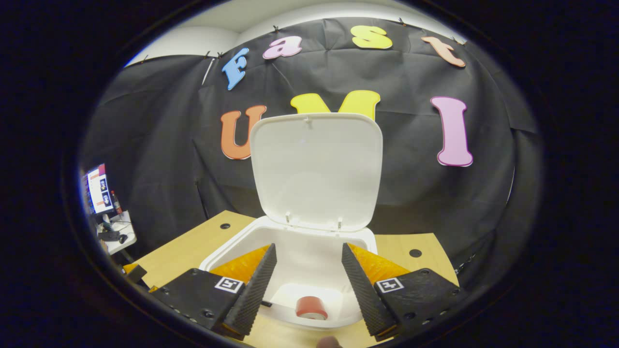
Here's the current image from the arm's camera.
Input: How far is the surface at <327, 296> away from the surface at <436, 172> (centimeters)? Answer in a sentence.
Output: A straight line from the surface at <327, 296> to the surface at <436, 172> would be 55.0 cm long.
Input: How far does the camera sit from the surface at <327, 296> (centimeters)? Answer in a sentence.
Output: The z-distance from the camera to the surface at <327, 296> is 25.9 cm.
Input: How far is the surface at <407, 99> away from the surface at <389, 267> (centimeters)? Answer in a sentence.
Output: Measured point to point, the surface at <407, 99> and the surface at <389, 267> are 58.4 cm apart.
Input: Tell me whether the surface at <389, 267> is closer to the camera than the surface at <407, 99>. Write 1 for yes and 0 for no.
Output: 1
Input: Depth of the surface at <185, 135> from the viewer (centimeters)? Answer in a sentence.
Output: The camera is separated from the surface at <185, 135> by 71.3 cm.
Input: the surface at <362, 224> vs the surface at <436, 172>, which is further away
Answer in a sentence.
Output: Of the surface at <362, 224> and the surface at <436, 172>, the more distant from the viewpoint is the surface at <436, 172>.
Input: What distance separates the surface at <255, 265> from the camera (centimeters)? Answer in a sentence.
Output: The surface at <255, 265> has a depth from the camera of 10.1 cm.
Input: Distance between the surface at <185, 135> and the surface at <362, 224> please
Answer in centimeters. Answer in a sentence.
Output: Measured in 3D, the distance from the surface at <185, 135> to the surface at <362, 224> is 110.8 cm.
